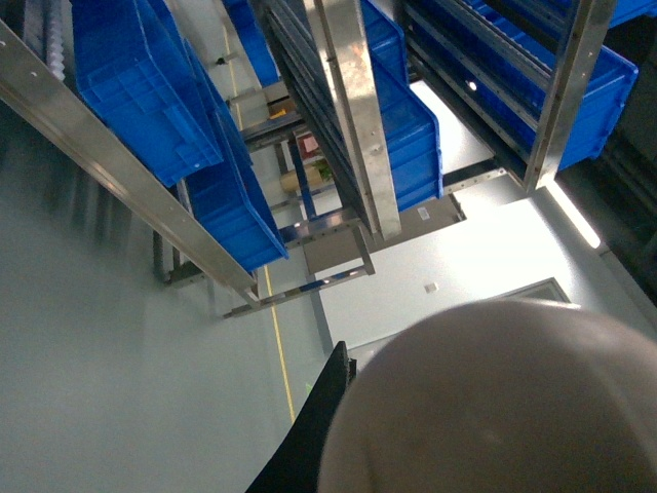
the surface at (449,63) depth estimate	160.8 cm
